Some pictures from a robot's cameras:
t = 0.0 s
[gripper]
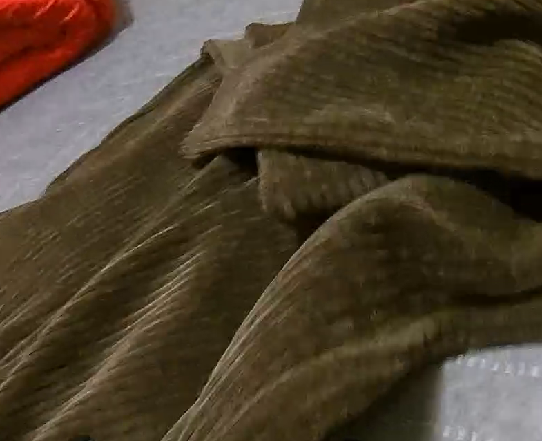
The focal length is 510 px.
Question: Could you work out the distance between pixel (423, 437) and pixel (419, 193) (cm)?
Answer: About 10.0 cm

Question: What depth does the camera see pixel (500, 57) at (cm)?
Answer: About 24.4 cm

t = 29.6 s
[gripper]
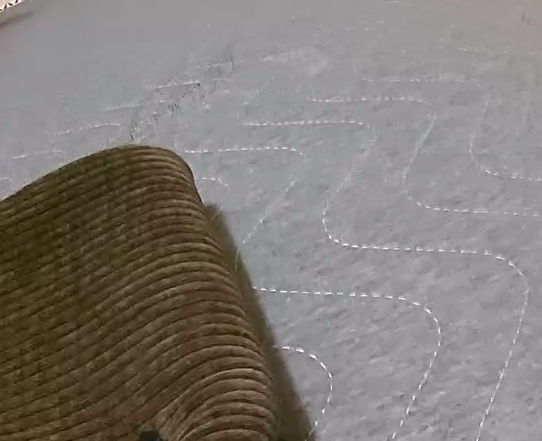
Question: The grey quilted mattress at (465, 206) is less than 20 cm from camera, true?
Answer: No

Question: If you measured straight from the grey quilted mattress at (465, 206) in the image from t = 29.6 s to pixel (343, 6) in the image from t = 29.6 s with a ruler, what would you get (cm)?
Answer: About 40.8 cm

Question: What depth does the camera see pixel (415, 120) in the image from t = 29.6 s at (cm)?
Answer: About 37.9 cm

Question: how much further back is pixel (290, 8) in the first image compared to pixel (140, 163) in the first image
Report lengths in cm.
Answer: About 17.8 cm

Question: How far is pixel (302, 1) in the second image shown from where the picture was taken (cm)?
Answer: About 65.8 cm

